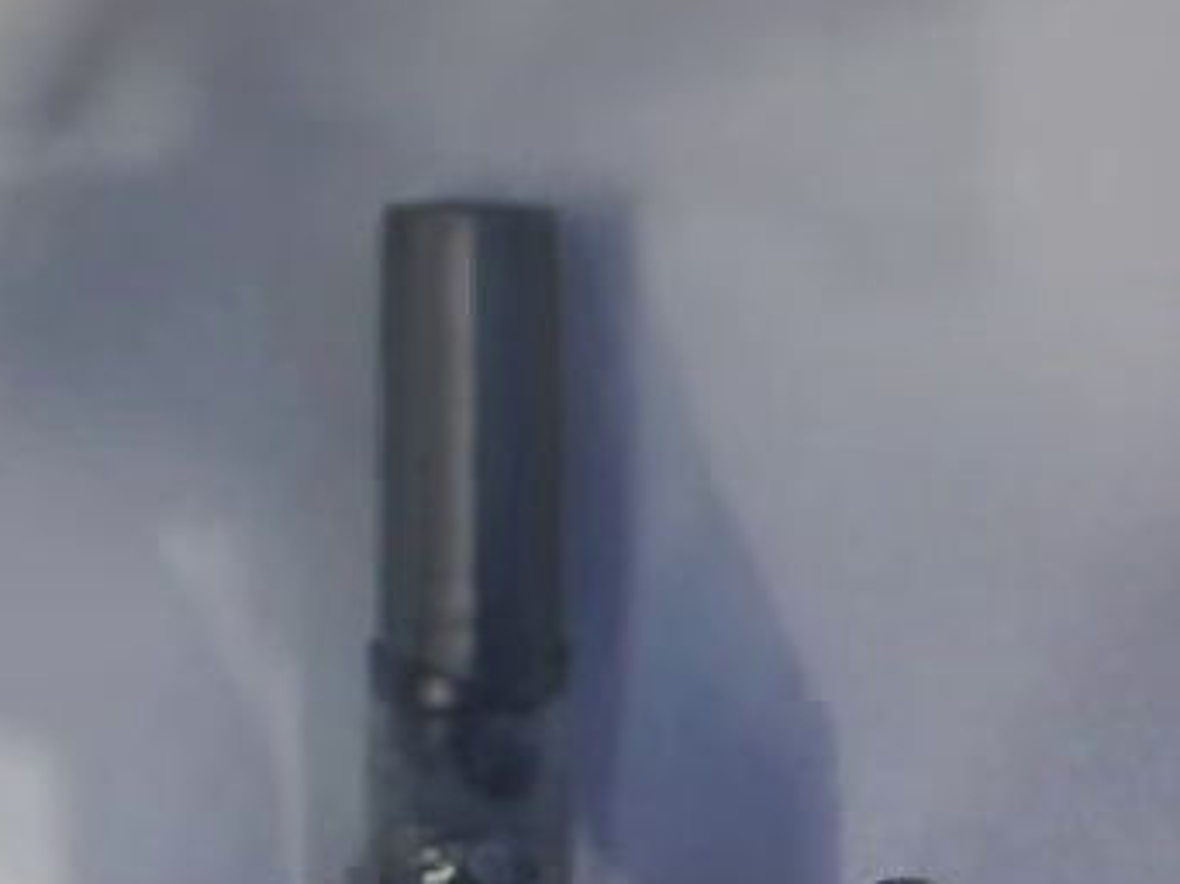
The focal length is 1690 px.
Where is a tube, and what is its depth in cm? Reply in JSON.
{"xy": [470, 685], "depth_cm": 11.1}
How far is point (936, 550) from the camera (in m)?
0.120
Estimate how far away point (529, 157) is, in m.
0.114
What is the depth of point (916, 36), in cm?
11.2
